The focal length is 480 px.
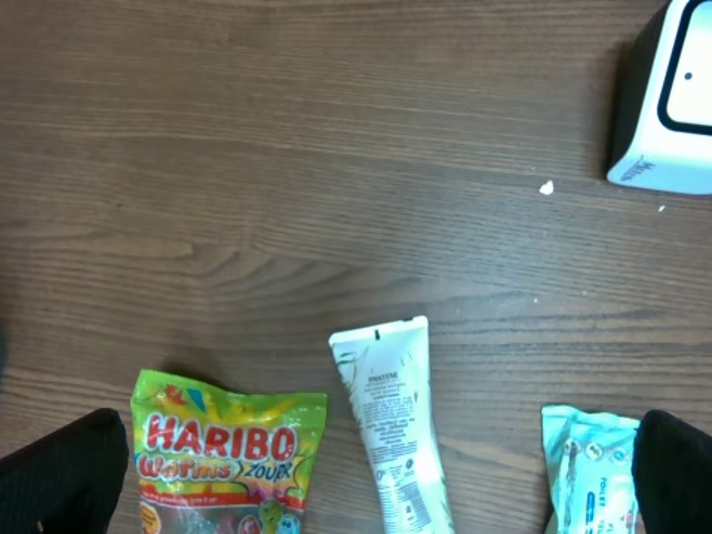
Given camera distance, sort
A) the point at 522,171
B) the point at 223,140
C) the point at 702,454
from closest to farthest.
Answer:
the point at 702,454 < the point at 522,171 < the point at 223,140

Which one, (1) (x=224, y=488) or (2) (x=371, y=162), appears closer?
(1) (x=224, y=488)

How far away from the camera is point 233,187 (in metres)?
0.402

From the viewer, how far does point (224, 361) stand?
39.1 cm

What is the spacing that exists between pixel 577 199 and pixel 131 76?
388mm

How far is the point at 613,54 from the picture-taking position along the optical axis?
382mm

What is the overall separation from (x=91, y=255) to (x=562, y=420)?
40.1 centimetres

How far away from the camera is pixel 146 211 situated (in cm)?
40.7

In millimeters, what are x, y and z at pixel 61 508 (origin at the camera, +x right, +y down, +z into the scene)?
(-48, 39, 79)

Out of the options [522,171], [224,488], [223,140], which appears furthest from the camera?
[223,140]

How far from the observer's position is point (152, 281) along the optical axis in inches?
15.82

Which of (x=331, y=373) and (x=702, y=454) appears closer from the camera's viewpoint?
(x=702, y=454)

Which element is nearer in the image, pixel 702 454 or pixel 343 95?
pixel 702 454

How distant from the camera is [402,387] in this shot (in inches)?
13.70

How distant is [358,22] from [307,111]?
8.7cm

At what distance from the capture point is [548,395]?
0.365 m

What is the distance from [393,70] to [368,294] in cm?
18.6

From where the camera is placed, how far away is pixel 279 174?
1.311 ft

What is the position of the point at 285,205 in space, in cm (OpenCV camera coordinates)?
(-5.7, -5.0, 39.7)

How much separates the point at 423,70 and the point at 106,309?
328 millimetres

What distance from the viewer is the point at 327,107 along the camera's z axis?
1.314 ft

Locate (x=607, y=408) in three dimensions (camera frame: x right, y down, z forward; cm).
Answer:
(19.3, 10.9, 36.0)

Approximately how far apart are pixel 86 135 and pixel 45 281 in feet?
0.420
